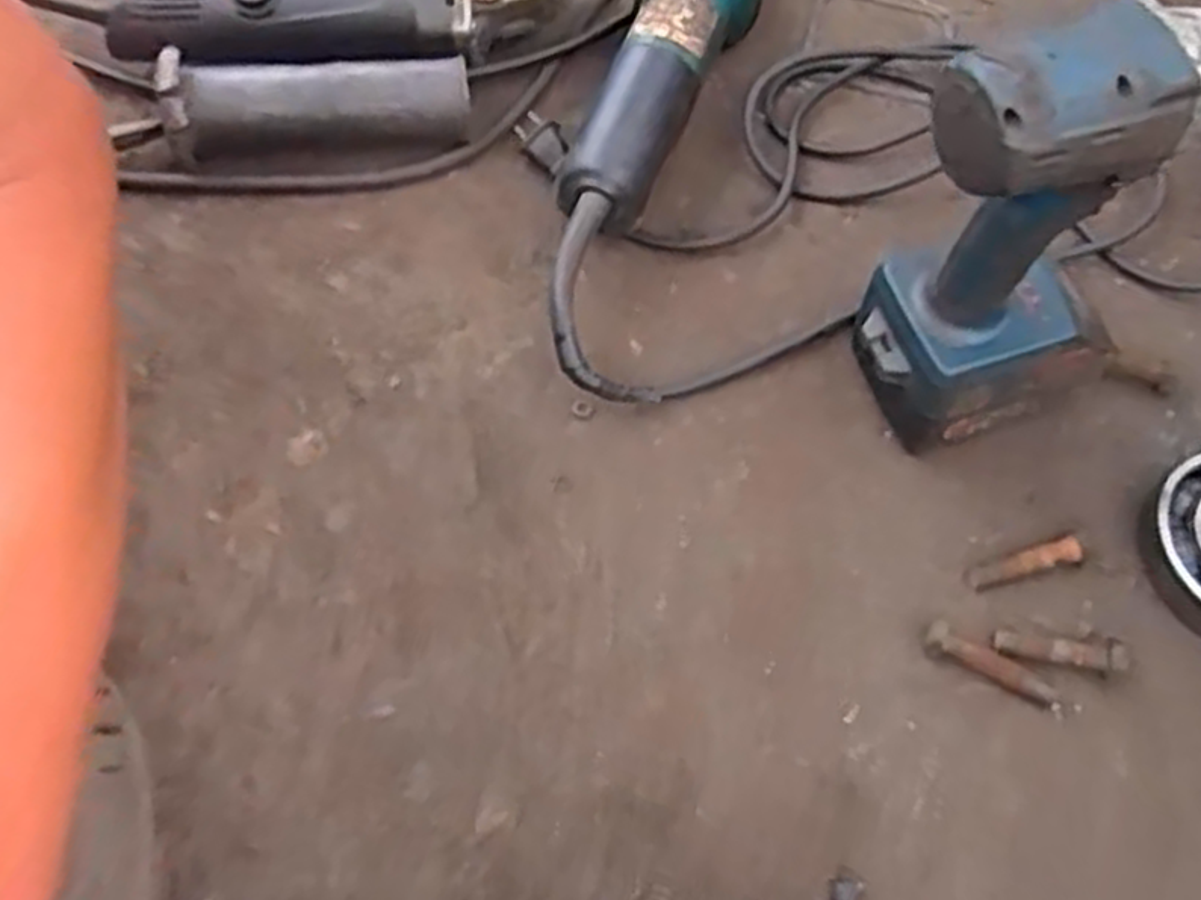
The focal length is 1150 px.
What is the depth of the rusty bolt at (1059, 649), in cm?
52.7
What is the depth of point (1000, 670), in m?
0.52
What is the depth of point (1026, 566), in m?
0.55
